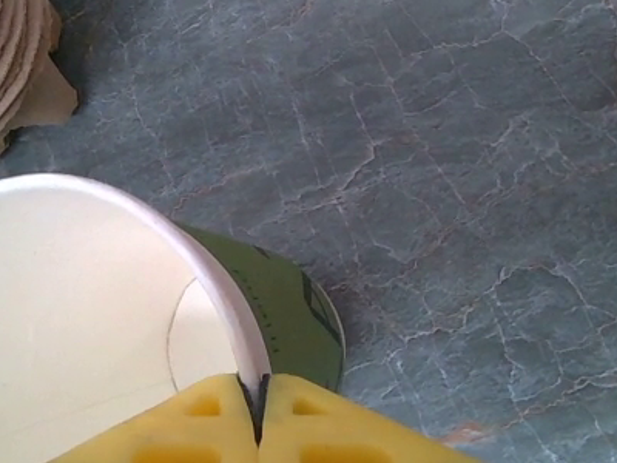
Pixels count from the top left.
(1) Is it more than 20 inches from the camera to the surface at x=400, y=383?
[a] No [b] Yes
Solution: [a]
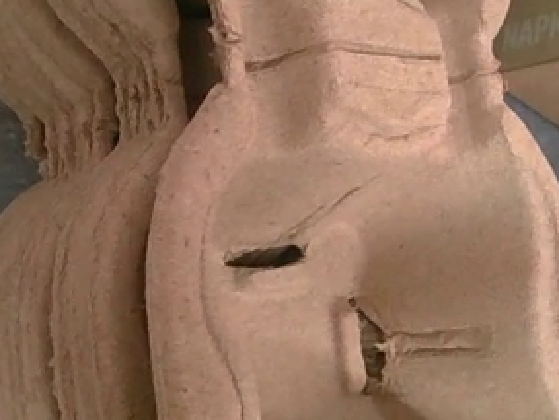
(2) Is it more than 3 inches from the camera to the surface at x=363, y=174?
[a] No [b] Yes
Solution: [b]
